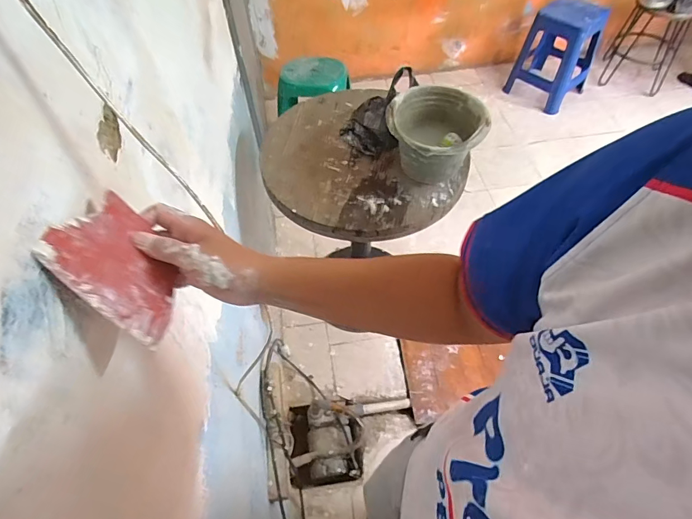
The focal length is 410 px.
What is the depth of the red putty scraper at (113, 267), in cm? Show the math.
Opposite edges: (49, 227), (165, 332)
Actual size: about 14.0 cm
Size in the image = sqrt((165 - 49)^2 + (332 - 227)^2) = 156 px
Depth = focal length * actual size / size in the image = 410 * 14.0 / 156 = 36.8 cm
